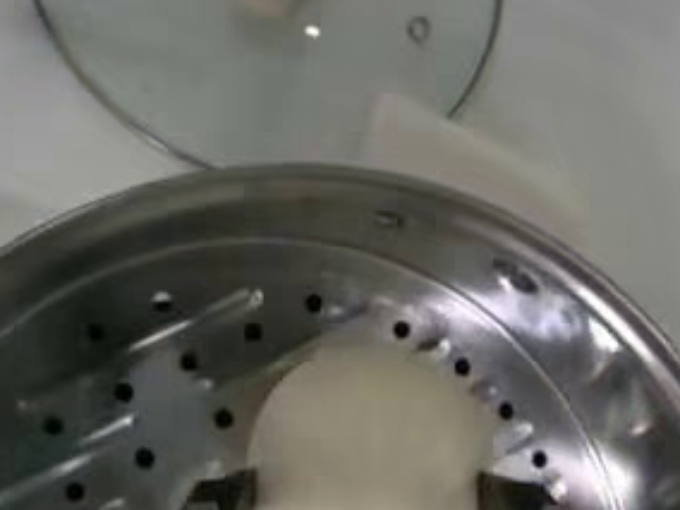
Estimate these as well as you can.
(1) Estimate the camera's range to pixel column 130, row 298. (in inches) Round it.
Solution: 10in
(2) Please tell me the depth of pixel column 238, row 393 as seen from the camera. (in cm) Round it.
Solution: 27cm
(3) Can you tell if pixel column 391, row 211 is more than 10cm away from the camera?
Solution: yes
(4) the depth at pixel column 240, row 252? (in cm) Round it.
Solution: 27cm
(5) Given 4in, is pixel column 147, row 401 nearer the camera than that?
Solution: no
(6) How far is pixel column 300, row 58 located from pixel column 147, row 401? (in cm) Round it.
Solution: 26cm
